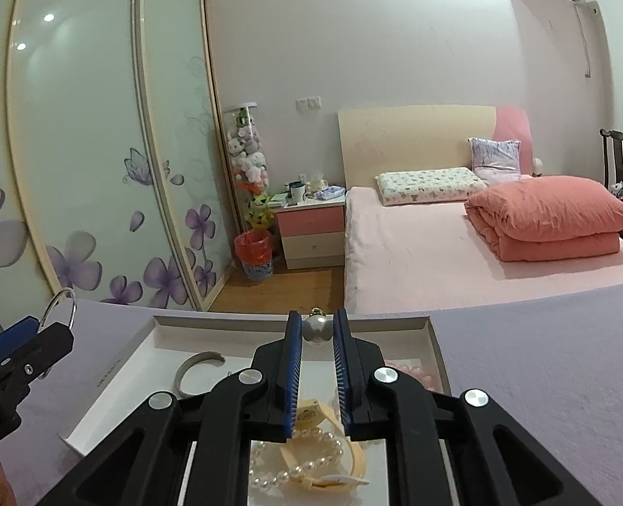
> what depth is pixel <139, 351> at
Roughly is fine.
roughly 30cm
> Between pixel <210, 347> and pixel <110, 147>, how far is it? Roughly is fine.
roughly 120cm
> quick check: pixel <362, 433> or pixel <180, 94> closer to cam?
pixel <362, 433>
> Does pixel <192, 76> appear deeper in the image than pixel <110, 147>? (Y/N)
Y
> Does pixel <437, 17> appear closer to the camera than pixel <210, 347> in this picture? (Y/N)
N
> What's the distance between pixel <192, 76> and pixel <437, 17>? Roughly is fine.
roughly 183cm
